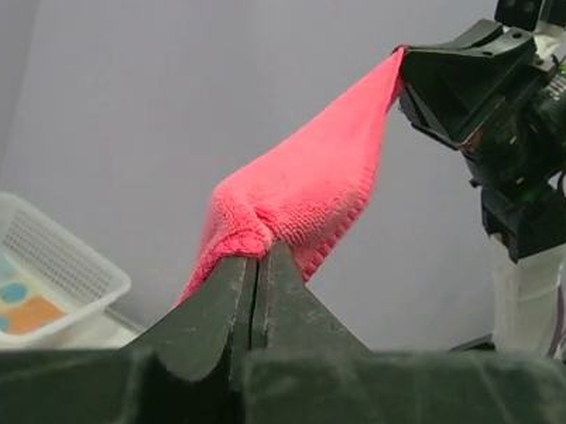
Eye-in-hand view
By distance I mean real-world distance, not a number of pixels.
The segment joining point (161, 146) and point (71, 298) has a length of 32.5 centimeters.
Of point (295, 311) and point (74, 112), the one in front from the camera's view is point (295, 311).
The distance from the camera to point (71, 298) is 100.4 centimeters.
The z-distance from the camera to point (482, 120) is 39.8 centimeters.
